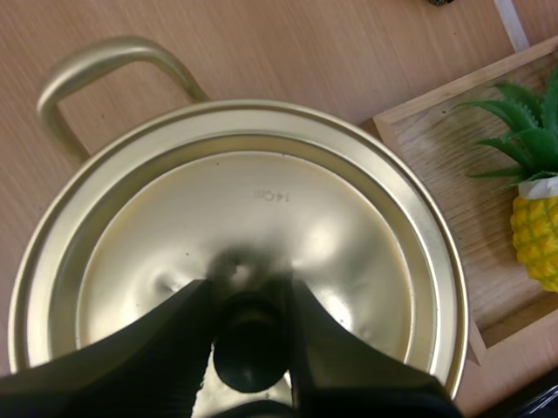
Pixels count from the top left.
Please tell me whether the black round knob at pixel 248,349 or the point at 301,26 is farther from the camera.
The point at 301,26
Check the photo: how much farther is the point at 144,80 than the point at 194,145? Spell it out.
Seven centimetres
How far does the black round knob at pixel 248,349 sit from the point at 78,77? Spell it out.
Ten centimetres
What depth does the camera see the point at 78,77 at? Spell it out.
Ten centimetres
Pick the nearer of the point at 53,81 and the point at 479,64.
The point at 53,81
